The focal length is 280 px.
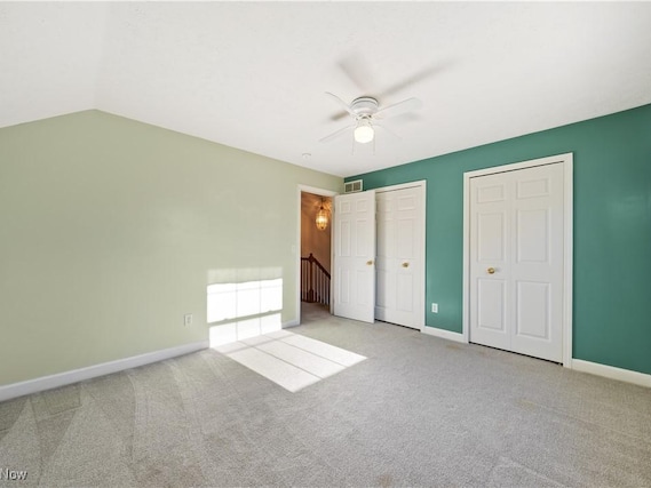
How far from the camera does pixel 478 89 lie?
2284mm

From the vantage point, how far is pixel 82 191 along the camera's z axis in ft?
8.67

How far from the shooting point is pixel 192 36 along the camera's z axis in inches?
68.0

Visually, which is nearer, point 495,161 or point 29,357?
point 29,357

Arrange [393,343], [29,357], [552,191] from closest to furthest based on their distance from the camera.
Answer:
[29,357], [552,191], [393,343]

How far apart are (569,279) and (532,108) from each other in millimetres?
1753

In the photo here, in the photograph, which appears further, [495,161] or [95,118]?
[495,161]

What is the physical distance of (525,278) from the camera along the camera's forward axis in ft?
10.5

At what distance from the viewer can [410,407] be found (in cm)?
220

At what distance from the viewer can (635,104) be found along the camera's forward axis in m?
2.51

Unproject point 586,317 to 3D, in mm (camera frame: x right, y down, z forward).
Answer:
(2618, 737, 2816)

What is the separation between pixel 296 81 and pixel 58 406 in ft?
10.2

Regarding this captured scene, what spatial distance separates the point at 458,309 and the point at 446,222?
3.85 feet

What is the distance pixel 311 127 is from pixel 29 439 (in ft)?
10.8

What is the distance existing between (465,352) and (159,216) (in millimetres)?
3778

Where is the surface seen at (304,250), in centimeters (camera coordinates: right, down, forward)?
(-53, 19, 747)

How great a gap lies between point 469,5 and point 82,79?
261 cm

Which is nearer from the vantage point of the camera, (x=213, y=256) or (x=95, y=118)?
(x=95, y=118)

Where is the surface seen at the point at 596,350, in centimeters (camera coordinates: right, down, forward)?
(266, 105, 275)

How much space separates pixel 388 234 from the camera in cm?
457

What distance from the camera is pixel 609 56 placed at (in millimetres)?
1871

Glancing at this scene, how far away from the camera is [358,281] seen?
4730 mm

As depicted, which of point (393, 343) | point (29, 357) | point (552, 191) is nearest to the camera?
point (29, 357)
